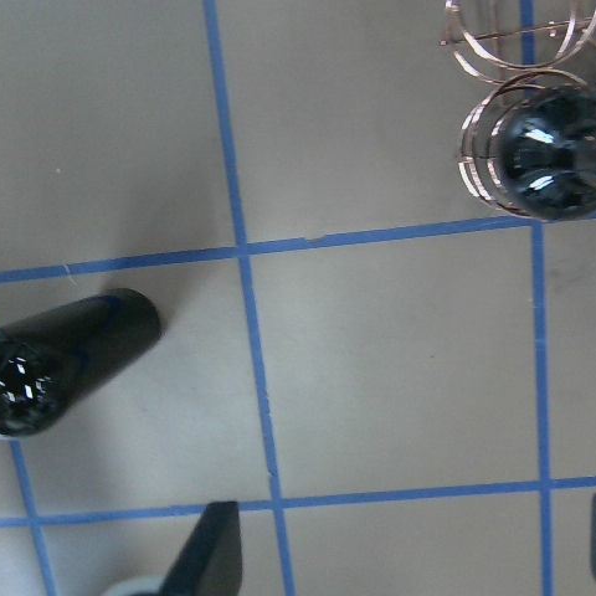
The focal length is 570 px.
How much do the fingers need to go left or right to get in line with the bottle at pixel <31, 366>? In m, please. 0.217 to the left
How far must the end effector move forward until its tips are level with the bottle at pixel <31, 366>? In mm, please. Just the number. 188
